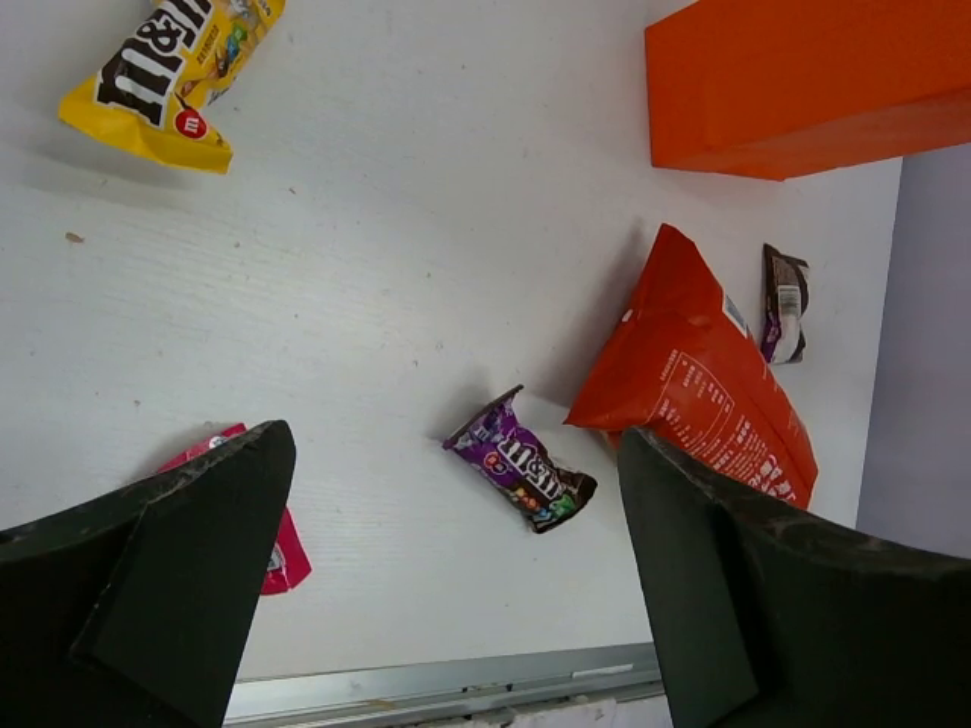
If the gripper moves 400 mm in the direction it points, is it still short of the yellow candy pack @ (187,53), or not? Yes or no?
No
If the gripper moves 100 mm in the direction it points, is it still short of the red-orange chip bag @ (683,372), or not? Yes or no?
Yes
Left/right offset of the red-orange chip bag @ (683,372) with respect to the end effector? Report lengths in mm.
Right 143 mm
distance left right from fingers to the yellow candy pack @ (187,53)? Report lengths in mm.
Left 115 mm
